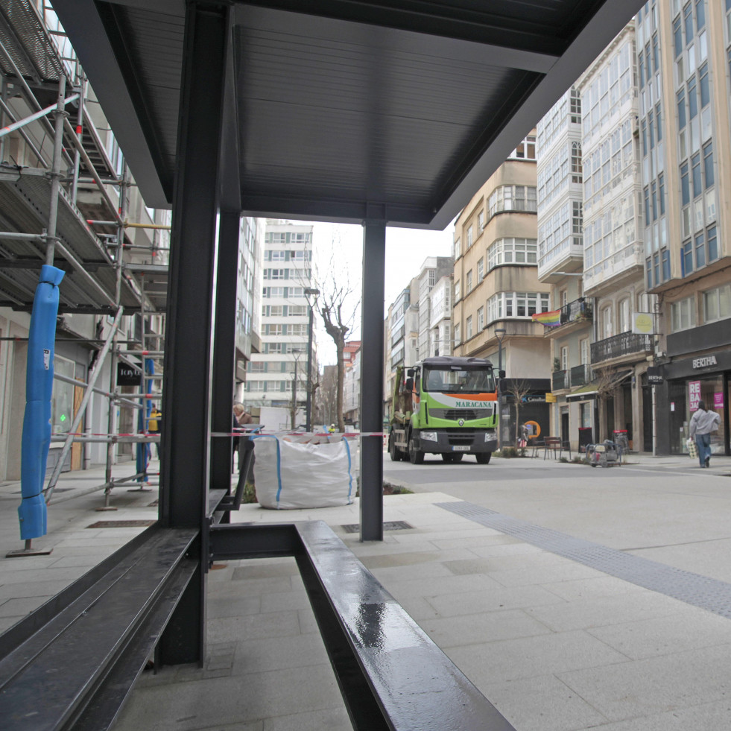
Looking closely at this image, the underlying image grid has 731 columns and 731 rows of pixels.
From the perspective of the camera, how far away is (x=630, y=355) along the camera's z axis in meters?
29.7

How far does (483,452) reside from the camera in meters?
19.2

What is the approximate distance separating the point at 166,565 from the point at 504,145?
14.1 ft

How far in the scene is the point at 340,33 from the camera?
11.4 feet

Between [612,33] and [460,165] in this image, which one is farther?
[460,165]

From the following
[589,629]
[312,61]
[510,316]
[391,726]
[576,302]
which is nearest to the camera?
[391,726]

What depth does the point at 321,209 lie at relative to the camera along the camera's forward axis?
6.41m

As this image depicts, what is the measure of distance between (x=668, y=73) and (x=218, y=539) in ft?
101

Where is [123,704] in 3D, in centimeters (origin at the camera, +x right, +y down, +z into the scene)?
(-47, 65, 116)

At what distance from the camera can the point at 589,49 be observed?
3670 millimetres

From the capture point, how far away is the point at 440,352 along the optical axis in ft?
228

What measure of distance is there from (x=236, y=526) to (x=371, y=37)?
9.58 feet

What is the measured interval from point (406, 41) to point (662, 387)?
1081 inches

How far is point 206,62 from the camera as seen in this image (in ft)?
9.87

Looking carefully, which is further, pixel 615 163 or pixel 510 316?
pixel 510 316

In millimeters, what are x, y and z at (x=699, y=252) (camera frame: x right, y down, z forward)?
(13575, -4606, 24578)

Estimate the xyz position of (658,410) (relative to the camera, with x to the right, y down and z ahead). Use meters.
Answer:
(13.33, 2.07, 27.52)

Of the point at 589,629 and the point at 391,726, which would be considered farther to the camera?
the point at 589,629

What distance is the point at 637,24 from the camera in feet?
97.1

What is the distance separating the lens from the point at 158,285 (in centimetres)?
1209

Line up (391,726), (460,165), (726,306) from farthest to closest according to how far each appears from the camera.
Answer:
(726,306)
(460,165)
(391,726)

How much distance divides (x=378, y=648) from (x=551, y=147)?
42.9 meters

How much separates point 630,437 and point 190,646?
107 feet
